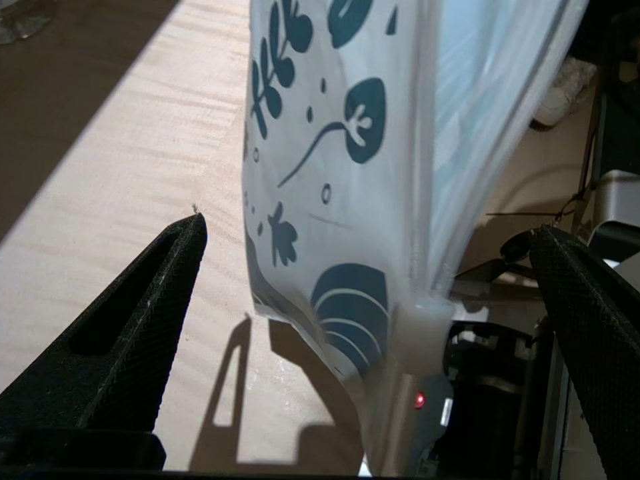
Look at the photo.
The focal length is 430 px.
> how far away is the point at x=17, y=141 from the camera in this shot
Approximately 253 mm.
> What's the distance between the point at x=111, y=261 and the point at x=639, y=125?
Approximately 442 mm.
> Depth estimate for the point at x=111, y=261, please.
Approximately 223 mm.
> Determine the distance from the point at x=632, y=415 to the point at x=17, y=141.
Approximately 303 mm.
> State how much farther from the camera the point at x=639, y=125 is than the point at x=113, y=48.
Approximately 100 mm.
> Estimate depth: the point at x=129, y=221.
Approximately 233 mm.
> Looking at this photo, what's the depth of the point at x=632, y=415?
Approximately 75 mm.
